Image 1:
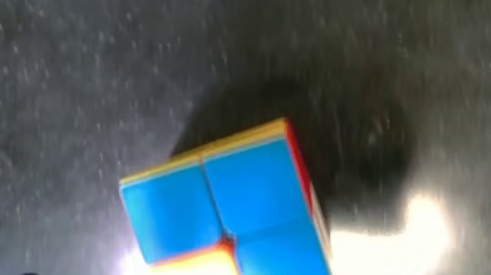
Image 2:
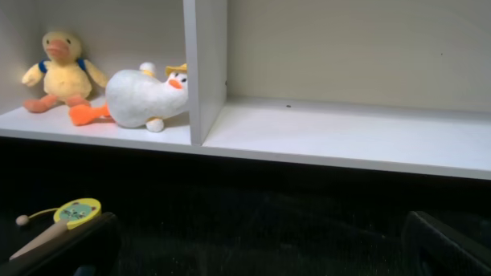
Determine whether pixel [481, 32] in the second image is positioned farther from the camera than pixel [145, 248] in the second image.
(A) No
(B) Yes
B
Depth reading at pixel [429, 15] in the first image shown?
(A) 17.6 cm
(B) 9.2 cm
A
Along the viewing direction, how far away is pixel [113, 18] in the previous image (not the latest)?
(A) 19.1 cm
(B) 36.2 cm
A
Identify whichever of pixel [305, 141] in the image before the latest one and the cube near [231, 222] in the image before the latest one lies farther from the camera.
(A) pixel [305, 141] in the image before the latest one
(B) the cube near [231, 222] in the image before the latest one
A
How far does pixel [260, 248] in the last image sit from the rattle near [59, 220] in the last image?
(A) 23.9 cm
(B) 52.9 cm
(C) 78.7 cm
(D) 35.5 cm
A
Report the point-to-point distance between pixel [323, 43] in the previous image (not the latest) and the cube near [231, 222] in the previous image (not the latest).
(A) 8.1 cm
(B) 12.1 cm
A
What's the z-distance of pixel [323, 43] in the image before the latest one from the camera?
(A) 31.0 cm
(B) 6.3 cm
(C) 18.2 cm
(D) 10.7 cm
C
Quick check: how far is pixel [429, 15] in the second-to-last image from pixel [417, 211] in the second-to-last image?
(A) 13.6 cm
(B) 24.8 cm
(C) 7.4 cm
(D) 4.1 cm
C
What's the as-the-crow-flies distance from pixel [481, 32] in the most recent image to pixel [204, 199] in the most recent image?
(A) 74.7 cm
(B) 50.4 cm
B
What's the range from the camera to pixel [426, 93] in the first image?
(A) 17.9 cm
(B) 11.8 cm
A
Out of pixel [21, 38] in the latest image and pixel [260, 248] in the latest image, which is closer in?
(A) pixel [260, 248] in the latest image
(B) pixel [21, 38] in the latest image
A
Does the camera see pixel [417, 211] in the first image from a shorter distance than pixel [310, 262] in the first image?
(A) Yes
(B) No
B
